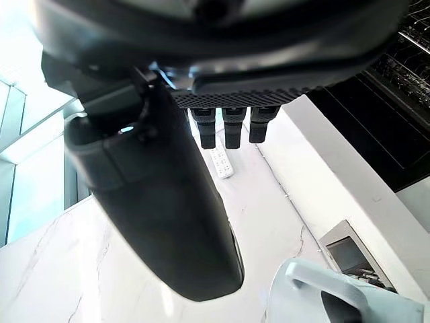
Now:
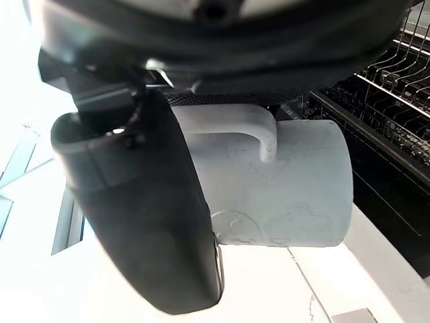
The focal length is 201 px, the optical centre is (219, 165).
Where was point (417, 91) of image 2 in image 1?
[416, 22]
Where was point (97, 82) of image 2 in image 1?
on the gripper
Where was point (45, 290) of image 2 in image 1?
[66, 237]
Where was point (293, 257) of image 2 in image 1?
[287, 196]
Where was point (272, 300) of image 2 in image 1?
[268, 231]
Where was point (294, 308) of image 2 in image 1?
[287, 236]
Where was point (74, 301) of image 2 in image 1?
[94, 244]
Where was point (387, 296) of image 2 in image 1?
[361, 204]
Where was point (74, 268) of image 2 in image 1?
[89, 217]
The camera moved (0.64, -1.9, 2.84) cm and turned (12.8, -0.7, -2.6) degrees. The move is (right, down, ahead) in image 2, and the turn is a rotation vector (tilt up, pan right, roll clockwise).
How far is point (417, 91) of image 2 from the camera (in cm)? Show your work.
In image 1: (416, 22)
Lens distortion: too large to triangulate
Estimated depth: about 34.4 cm
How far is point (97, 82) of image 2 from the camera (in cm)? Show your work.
In image 1: it moves with the camera, so can't triangulate
Estimated depth: about 4.7 cm
